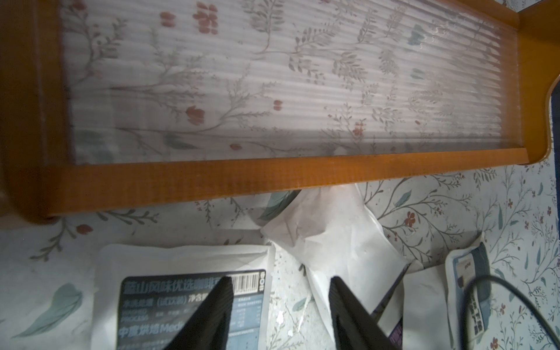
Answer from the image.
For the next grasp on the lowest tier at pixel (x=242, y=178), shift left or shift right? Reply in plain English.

In this image, the lowest tier at pixel (x=242, y=178) sits on the gripper's left.

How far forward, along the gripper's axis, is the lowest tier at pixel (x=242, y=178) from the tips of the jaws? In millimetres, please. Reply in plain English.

Depth-wise, along the approach, the lowest tier at pixel (x=242, y=178) lies in front of the fingers by 38 mm.

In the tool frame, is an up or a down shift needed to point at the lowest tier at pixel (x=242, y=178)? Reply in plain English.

For pointing at the lowest tier at pixel (x=242, y=178), the required vertical shift in gripper coordinates is up.

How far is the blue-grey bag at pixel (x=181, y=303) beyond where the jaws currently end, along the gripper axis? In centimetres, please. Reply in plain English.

The gripper's remaining advance to be level with the blue-grey bag at pixel (x=181, y=303) is 1.2 cm.

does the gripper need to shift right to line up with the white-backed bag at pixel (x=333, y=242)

Yes

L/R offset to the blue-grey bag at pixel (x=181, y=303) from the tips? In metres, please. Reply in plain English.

The side-to-side move that centers the gripper on the blue-grey bag at pixel (x=181, y=303) is 0.060 m left.

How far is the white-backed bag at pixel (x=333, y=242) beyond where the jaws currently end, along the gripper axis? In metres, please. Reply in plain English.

Counting only the direction the gripper points, the white-backed bag at pixel (x=333, y=242) is ahead of the jaw tips by 0.045 m.

